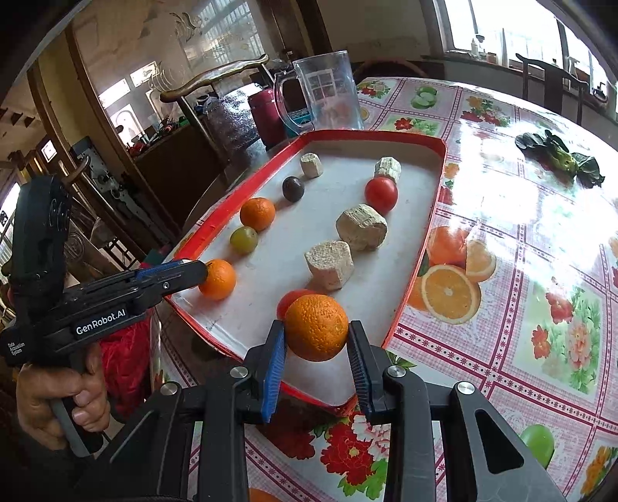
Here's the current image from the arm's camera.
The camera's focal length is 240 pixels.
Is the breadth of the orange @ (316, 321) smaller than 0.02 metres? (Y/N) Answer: N
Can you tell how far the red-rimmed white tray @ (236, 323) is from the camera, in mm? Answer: It's about 177 millimetres away.
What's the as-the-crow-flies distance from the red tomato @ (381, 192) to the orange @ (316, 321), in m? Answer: ~0.137 metres
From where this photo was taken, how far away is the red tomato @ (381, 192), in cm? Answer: Around 19.5 centimetres.
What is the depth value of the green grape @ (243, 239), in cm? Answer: I'd estimate 20.9 centimetres.
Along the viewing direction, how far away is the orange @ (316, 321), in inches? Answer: The camera is 4.3 inches from the orange @ (316, 321).
